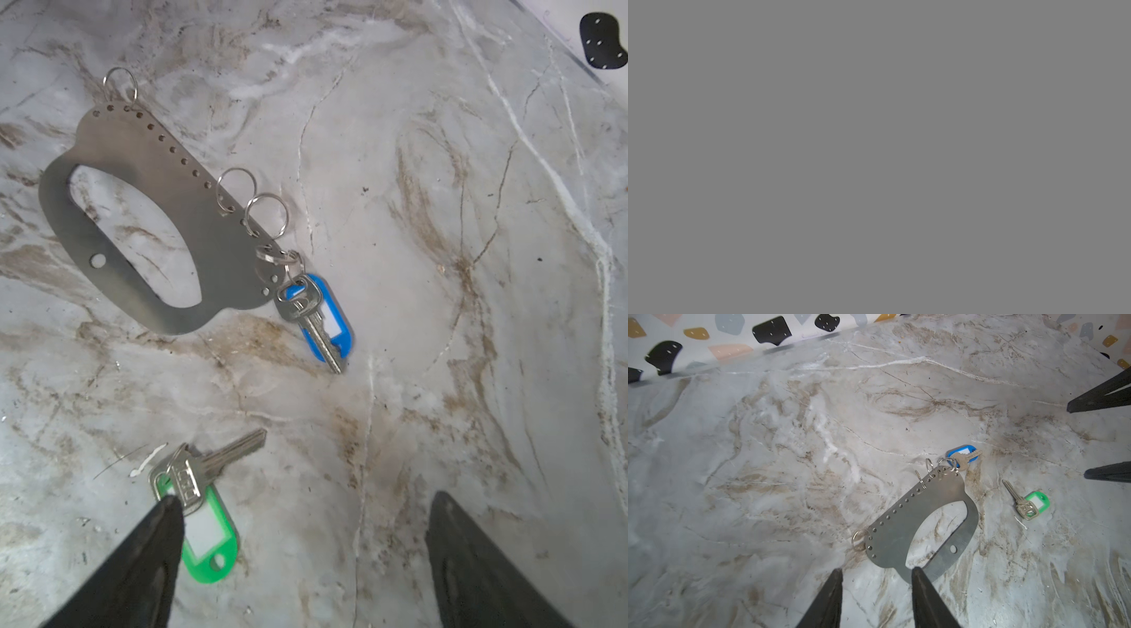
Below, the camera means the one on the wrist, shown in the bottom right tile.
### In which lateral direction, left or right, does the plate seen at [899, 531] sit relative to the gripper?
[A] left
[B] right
B

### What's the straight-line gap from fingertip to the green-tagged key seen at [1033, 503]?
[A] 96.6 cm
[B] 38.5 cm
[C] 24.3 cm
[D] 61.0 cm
C

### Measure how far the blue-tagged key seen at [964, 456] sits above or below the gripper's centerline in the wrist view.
up: 0.7 cm

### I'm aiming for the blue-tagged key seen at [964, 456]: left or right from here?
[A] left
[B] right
B

